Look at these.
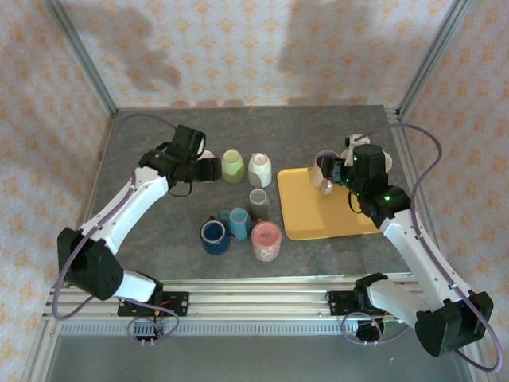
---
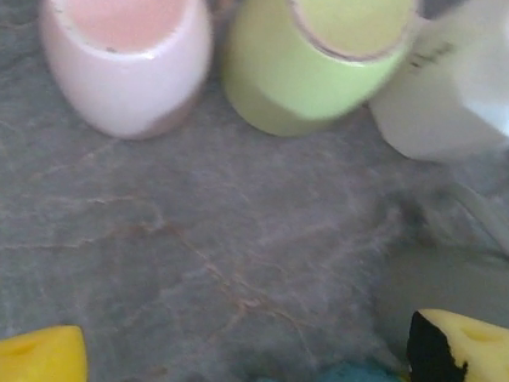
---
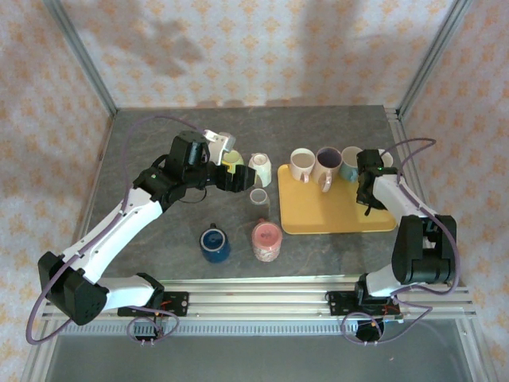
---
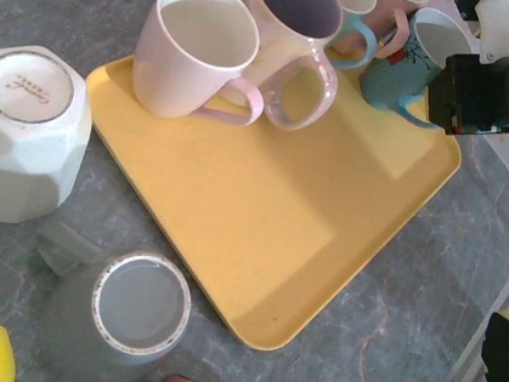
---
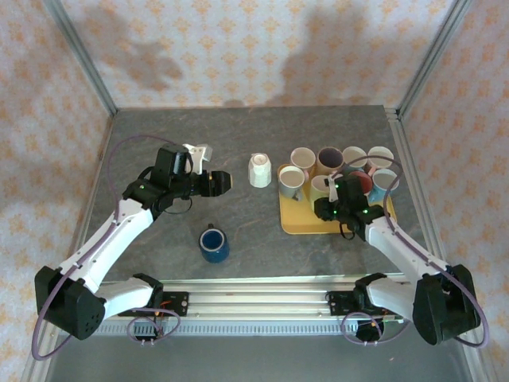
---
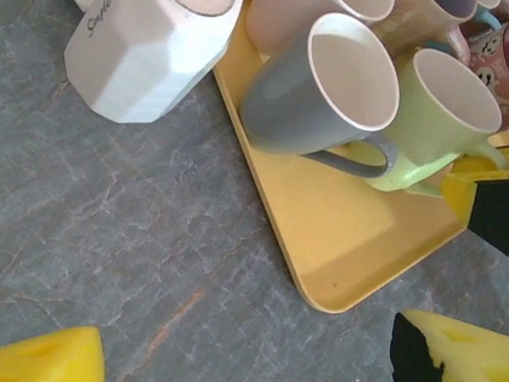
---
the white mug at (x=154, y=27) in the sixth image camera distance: 233 mm.
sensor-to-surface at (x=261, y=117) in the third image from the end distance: 465 mm.
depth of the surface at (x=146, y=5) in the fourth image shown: 450 mm.
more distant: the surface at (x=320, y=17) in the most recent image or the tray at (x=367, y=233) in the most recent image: The tray at (x=367, y=233) in the most recent image.
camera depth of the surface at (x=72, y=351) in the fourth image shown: 260 mm.
